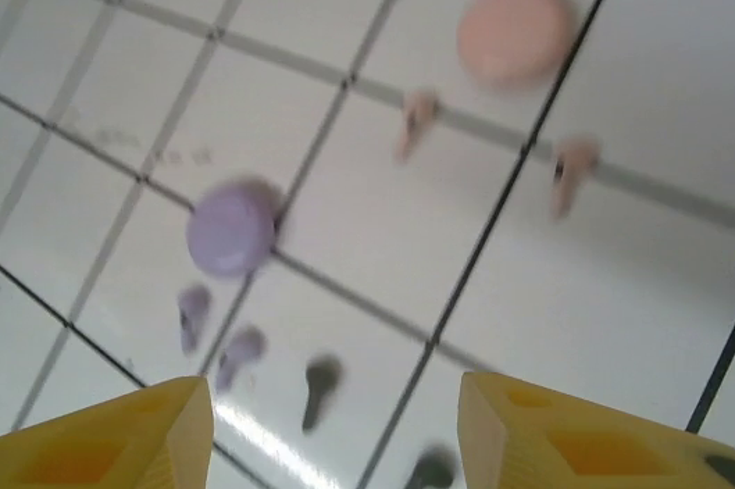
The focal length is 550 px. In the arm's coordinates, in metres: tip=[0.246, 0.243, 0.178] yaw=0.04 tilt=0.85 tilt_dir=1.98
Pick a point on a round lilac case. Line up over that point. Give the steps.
Round lilac case: at (231, 232)
Spot straight below the gripper: (477, 384)
Offset right in the image ≈ -0.112 m
Offset up in the image ≈ 0.076 m
Image right, in the arm's axes = (cos(yaw), sin(yaw)) = (cos(0.04), sin(0.04)) = (0.999, 0.040)
Image up, in the arm's axes = (-sin(yaw), cos(yaw)) = (-0.040, 0.999)
Move = offset right × image right + offset up × image up = -0.112 × (0.999, 0.040) + 0.076 × (-0.040, 0.999) = (-0.115, 0.071) m
Goal = tip + move = (0.246, 0.243) + (-0.115, 0.071) = (0.131, 0.314) m
Distance to move = √((-0.115)² + 0.071²) = 0.135 m
Lined up already (within 0.02 m)? 0.135 ≥ 0.02, so no
